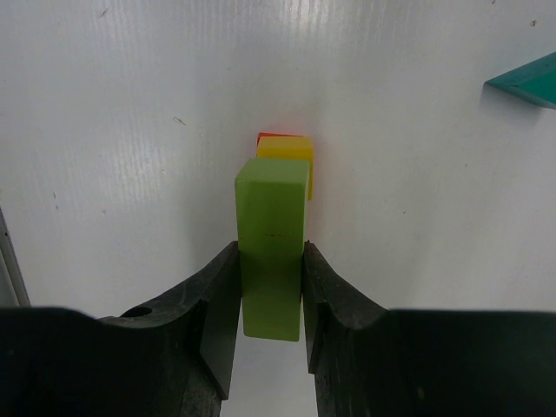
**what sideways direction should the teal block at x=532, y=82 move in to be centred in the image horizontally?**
left

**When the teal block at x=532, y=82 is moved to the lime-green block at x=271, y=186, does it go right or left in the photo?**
left

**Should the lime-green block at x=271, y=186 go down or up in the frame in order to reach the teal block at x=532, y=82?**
up

